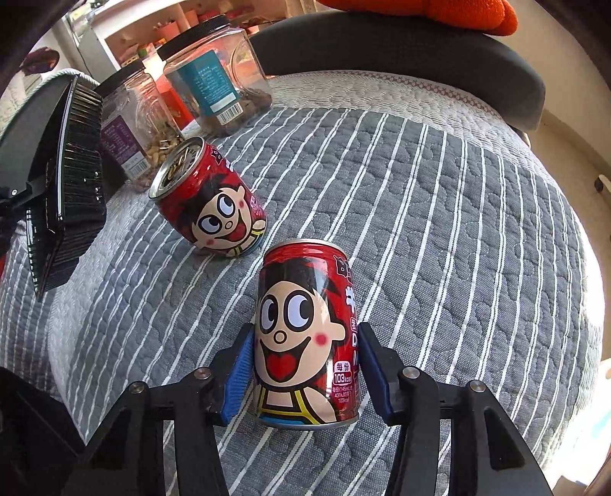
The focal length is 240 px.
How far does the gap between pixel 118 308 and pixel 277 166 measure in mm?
210

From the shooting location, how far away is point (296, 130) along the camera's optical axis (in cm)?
21.7

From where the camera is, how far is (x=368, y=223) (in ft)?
0.53

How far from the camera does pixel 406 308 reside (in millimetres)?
133

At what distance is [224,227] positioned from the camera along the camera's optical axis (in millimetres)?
140

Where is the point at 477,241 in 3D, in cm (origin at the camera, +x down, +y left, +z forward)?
(-1.9, -12.5, 13.9)

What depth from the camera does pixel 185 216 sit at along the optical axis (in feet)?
0.39

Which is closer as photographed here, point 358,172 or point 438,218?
point 438,218

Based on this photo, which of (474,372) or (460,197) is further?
(460,197)

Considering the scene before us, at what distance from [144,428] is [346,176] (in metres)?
0.21

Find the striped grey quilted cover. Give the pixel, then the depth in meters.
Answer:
(438, 228), 0.149 meters

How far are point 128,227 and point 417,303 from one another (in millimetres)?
308

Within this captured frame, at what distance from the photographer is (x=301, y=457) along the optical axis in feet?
0.35

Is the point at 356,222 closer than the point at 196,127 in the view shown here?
Yes

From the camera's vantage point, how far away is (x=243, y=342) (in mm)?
99

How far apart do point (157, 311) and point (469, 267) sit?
24.1 cm

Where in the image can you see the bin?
(72, 183)

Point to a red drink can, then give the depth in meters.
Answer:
[305, 336], 0.094 meters

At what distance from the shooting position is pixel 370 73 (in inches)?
10.15

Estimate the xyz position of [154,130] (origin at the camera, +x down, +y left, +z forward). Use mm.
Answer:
(-166, 183, 203)
